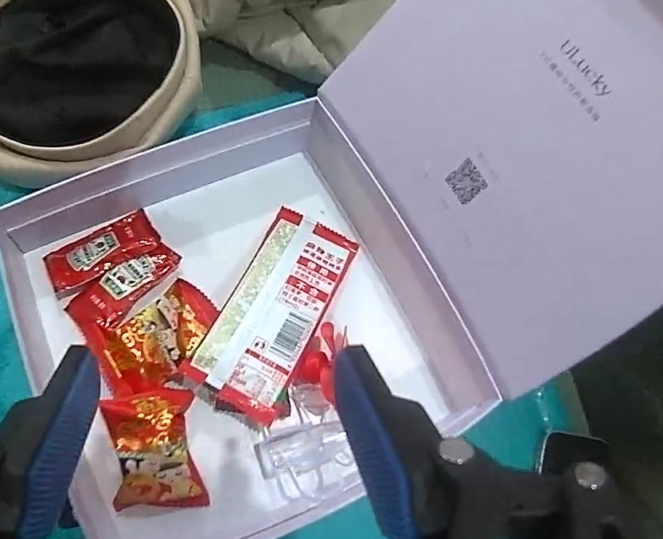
[request] Is pixel (17, 319) nearer than 5 in to the camera or not? Answer yes or no.
[reply] no
[request] How far apart are pixel (151, 451) and pixel (403, 281) in real space, point to point? Answer in a sentence.
[reply] It comes to 7.0 in.
[request] What's the depth to pixel (568, 1)? Tell me briefly.
[reply] 8.1 in or so.
[request] Find the distance between pixel (154, 509) and the camera. Answer in a sentence.
[reply] Pixel (154, 509) sits about 9.5 in away.
[request] Say the depth of pixel (403, 281). Tell me briefly.
[reply] Roughly 12.0 in from the viewpoint.
